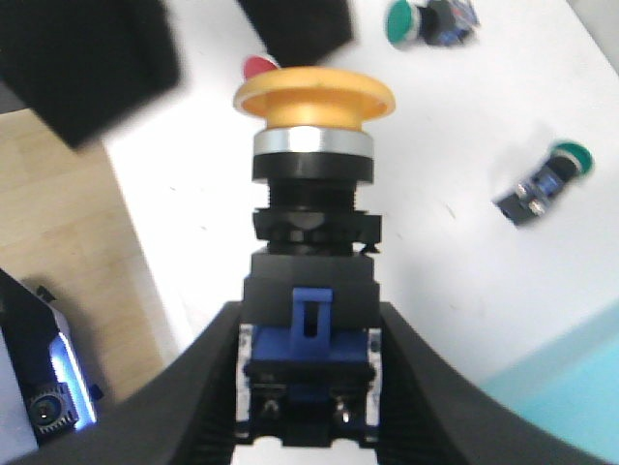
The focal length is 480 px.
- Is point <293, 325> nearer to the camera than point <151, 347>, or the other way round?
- Point <293, 325>
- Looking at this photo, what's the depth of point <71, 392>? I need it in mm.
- About 791 millimetres
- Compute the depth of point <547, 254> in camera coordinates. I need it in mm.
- About 400 millimetres
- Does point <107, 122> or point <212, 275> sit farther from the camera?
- Point <212, 275>
